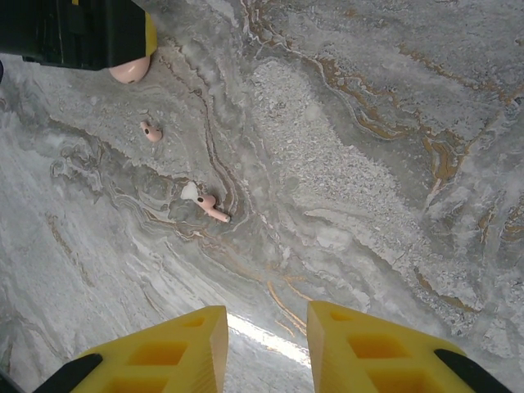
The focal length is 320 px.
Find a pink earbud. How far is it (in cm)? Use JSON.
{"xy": [206, 202], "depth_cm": 26.2}
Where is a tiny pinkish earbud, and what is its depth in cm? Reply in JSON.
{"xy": [153, 134], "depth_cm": 29.7}
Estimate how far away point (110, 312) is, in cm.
32.7
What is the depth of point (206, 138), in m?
0.281
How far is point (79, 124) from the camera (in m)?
0.369
